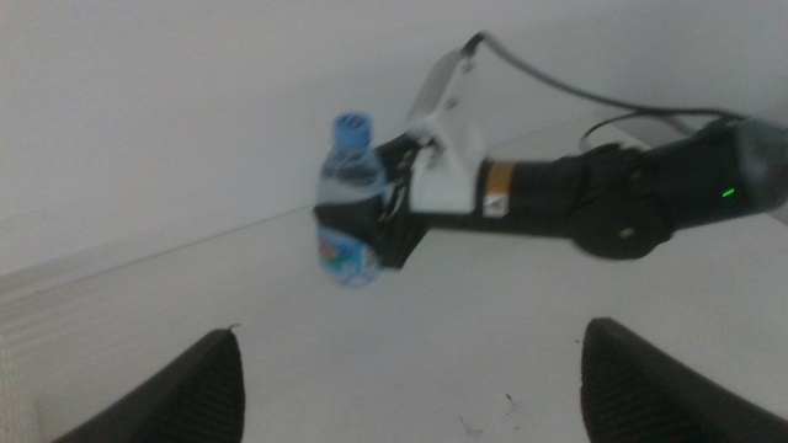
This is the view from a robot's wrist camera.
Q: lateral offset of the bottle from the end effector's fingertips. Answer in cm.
Left by 3.7 cm.

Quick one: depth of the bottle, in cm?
Approximately 43.4 cm.

